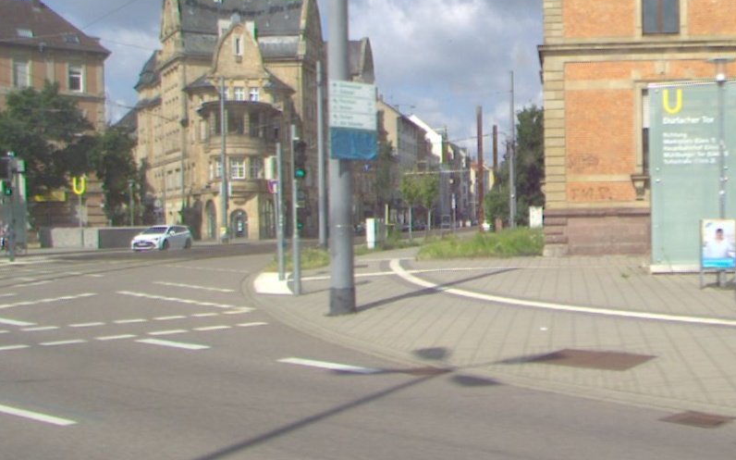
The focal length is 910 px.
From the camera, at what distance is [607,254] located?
28.3 meters

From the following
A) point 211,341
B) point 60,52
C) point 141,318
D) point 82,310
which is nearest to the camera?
point 211,341

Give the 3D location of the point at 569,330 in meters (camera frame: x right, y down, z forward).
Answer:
(2.70, 1.31, 11.91)

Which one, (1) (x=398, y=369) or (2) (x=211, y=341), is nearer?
(1) (x=398, y=369)

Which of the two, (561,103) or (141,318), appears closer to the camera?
(141,318)

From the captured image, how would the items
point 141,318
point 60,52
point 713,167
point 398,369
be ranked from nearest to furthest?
point 398,369 → point 141,318 → point 713,167 → point 60,52

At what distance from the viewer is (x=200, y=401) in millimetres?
8517

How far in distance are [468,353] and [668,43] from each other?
20.1 m

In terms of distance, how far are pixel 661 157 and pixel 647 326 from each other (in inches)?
344

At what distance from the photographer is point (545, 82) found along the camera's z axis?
94.6ft

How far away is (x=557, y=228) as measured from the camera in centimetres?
2872

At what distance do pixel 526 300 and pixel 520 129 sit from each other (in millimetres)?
57902

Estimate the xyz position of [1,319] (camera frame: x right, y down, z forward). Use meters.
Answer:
(-5.69, 1.37, 15.74)

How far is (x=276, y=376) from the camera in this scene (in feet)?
31.9

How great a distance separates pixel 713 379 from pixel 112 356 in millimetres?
6926

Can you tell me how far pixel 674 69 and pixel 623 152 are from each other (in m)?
3.02

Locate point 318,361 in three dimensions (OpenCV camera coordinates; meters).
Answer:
(-0.53, 1.45, 10.73)

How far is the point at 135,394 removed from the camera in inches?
350

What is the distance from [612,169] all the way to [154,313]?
16.8m

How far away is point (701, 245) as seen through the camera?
1604 centimetres

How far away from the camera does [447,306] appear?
15.7 m

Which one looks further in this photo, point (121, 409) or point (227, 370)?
point (227, 370)

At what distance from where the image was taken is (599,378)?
8961 millimetres
